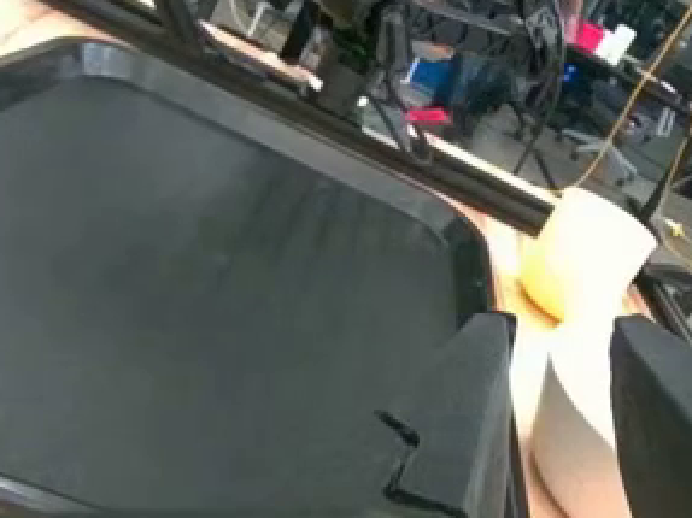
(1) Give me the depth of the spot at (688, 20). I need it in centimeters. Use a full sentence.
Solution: The estimated depth of the spot at (688, 20) from the camera is 388.3 cm.
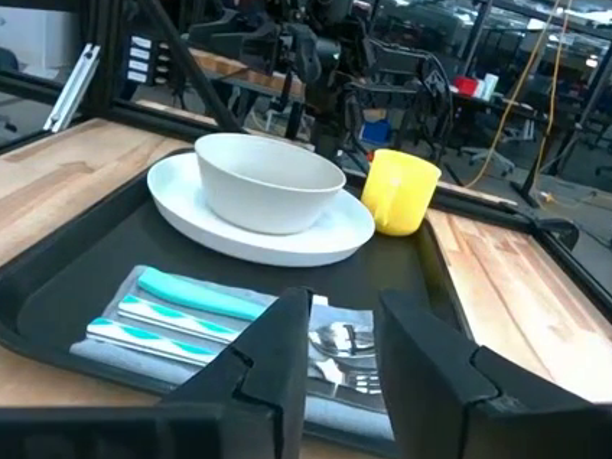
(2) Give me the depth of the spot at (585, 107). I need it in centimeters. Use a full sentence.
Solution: The estimated depth of the spot at (585, 107) from the camera is 416.2 cm.
